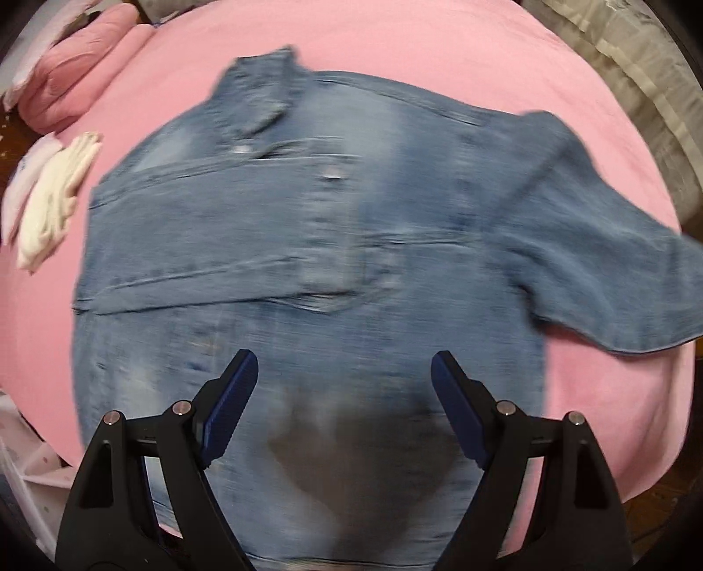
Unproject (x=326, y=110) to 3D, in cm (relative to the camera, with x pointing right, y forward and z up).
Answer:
(-2.7, 27.3, 20.2)

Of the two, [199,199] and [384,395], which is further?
[199,199]

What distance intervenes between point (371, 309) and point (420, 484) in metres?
0.154

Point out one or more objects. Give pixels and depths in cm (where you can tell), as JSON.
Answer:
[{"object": "pink bed cover", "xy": [439, 53]}, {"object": "folded white garment", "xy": [52, 207]}, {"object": "blue denim jacket", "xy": [307, 246], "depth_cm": 22.7}, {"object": "grey pillow", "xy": [637, 75]}]

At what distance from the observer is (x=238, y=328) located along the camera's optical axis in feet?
0.713

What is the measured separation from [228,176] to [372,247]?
181 millimetres

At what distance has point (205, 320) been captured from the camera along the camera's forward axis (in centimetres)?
22.4

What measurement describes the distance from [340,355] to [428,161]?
20.0cm

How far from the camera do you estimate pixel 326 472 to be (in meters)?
0.175

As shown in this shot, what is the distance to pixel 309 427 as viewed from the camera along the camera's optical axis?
188 millimetres

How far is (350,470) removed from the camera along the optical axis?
17.4 centimetres

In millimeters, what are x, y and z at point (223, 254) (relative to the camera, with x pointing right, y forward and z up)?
(-119, 236, 25)

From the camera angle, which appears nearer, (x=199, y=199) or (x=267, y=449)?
(x=267, y=449)

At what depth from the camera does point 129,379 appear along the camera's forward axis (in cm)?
22.0

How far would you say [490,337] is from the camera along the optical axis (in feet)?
0.640

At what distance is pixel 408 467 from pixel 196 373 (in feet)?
0.659

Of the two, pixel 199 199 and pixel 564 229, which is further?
pixel 199 199

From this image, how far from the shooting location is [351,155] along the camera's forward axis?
251 mm
